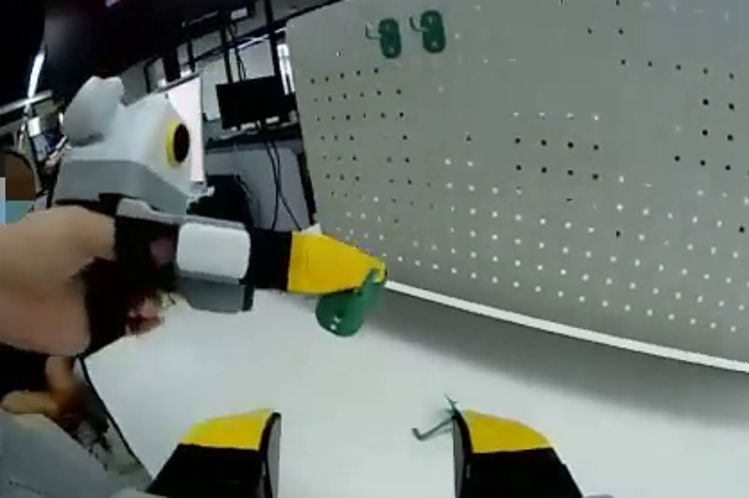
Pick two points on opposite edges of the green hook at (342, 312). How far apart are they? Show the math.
Real span ≈ 3.4 cm
Opposite edges: (319, 325), (381, 293)
Span in the image = √((381 − 319)² + (325 − 293)²) = 70 px
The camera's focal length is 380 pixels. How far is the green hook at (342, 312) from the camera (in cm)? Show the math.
Depth = focal length × real span / span in the image = 380 × 3.4 / 70 = 18.5 cm
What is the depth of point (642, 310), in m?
0.296
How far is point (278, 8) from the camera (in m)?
4.034
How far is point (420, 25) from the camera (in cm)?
33.5
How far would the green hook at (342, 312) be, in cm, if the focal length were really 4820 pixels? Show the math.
Depth = focal length × real span / span in the image = 4820 × 3.4 / 70 = 234.1 cm
